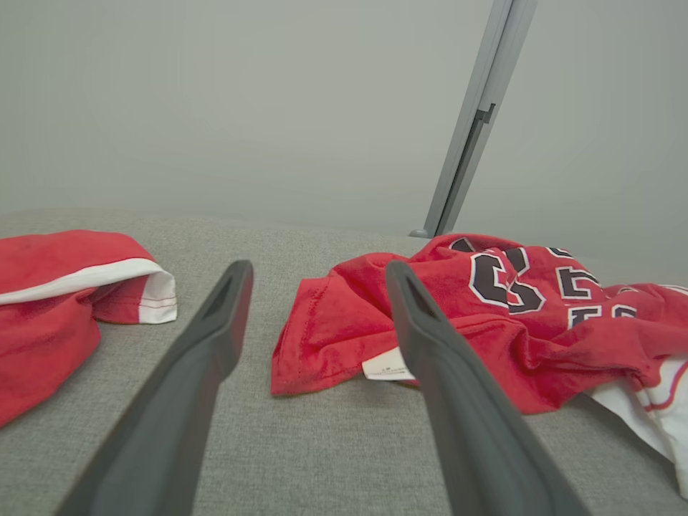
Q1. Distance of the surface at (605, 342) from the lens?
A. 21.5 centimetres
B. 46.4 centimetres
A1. A

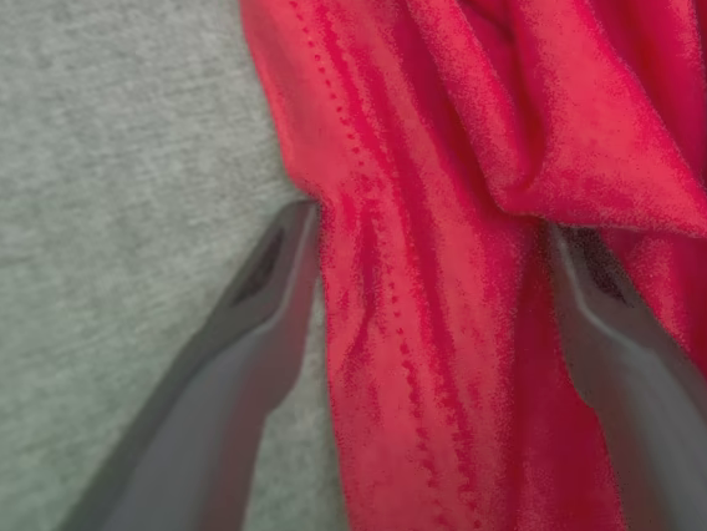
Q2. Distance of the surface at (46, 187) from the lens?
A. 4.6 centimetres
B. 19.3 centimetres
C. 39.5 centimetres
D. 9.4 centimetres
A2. D

